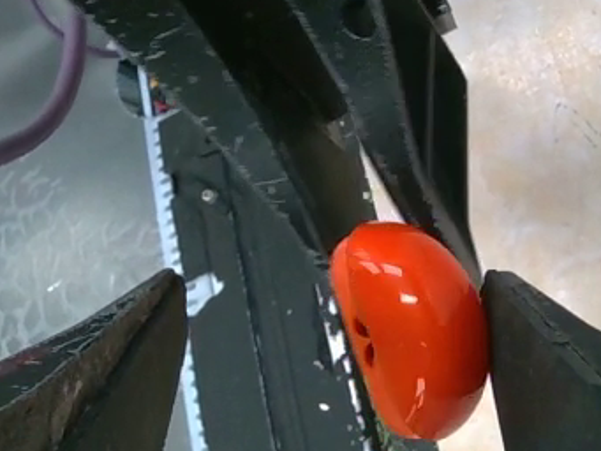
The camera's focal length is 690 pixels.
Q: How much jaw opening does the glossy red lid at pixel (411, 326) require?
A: 3 centimeters
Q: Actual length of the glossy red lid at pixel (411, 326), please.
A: 5 centimeters
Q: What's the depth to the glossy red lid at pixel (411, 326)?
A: 14 centimeters
